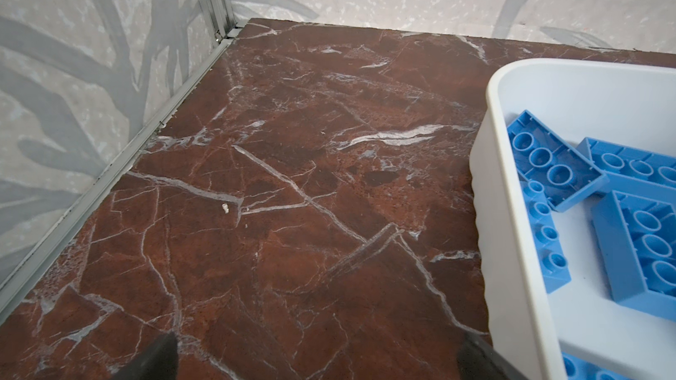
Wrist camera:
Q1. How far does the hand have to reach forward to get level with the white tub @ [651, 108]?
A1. About 13.3 cm, forward only.

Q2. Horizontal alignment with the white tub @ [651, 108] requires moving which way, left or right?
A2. Right.

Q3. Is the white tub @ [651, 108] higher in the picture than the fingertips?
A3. Yes.

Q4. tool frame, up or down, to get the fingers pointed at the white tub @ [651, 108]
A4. It's up.

